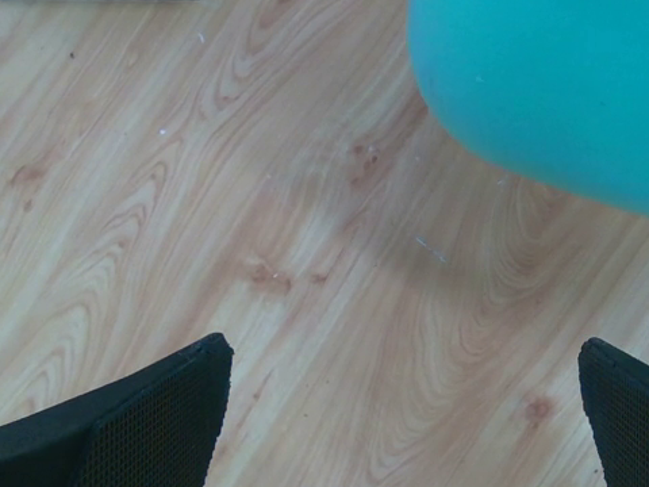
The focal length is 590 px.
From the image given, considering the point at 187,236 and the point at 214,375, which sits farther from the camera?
the point at 187,236

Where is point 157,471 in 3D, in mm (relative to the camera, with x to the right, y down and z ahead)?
(-31, 42, 111)

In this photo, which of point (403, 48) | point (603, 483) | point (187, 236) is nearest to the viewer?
point (603, 483)

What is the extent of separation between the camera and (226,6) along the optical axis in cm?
38.5

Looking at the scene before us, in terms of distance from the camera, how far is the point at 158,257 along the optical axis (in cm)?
37.2

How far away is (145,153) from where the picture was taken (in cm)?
38.6

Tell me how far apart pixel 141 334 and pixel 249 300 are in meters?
0.072

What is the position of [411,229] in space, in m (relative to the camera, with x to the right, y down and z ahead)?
(0.050, -0.008, 0.327)

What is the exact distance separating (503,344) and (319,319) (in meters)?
0.104

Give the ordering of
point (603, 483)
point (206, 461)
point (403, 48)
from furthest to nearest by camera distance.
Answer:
point (403, 48)
point (603, 483)
point (206, 461)

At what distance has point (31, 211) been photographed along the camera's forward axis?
0.404 metres

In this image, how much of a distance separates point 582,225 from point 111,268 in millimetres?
281

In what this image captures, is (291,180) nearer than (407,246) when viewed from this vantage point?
No

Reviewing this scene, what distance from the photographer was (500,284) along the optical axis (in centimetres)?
30.7

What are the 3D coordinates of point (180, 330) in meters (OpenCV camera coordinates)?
(-0.084, 0.052, 0.360)

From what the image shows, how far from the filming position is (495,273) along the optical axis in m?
0.309

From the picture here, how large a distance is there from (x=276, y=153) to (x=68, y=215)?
5.62 inches

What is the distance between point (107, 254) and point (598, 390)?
1.060ft

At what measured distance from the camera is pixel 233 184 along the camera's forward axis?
0.364m

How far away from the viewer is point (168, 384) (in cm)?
11.6

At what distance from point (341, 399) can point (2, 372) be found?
0.728 feet

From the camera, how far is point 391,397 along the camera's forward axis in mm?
316

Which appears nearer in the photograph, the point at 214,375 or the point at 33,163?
the point at 214,375
